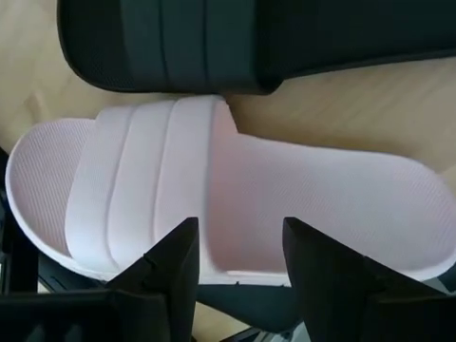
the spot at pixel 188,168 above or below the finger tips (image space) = above
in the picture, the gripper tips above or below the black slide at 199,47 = below
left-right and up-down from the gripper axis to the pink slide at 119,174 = 57 mm left / 3 mm up
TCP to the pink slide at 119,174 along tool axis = 47 mm
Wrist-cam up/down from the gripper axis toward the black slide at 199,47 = up
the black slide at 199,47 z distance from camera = 142 mm
